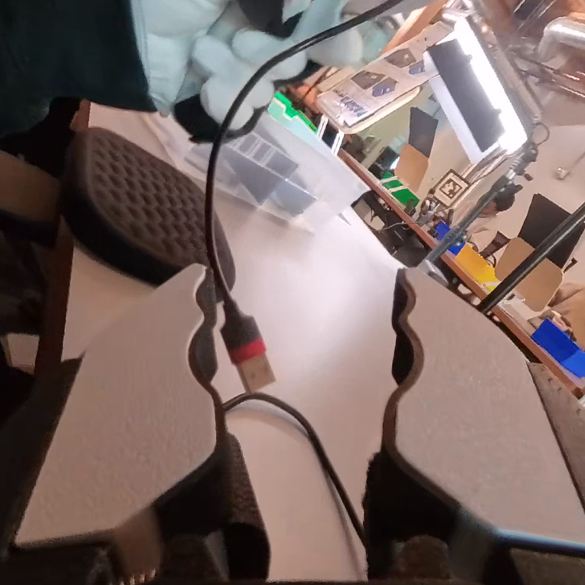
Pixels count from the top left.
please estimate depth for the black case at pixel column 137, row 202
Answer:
approximately 12.7 in
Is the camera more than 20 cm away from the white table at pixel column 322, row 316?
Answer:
yes
